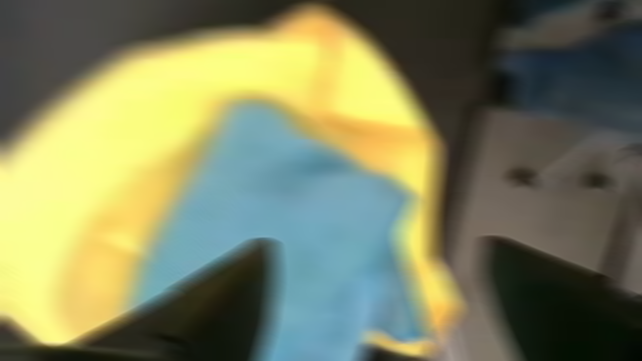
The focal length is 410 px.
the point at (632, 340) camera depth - 5.5 cm
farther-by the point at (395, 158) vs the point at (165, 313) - 17.8 cm
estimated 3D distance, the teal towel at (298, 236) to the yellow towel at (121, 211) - 9.1 cm
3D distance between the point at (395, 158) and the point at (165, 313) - 19.5 cm
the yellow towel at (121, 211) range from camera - 21.2 cm
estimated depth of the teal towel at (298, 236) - 20.8 cm
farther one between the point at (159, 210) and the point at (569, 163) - the point at (569, 163)
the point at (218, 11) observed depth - 22.3 cm
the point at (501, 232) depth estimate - 145.9 cm
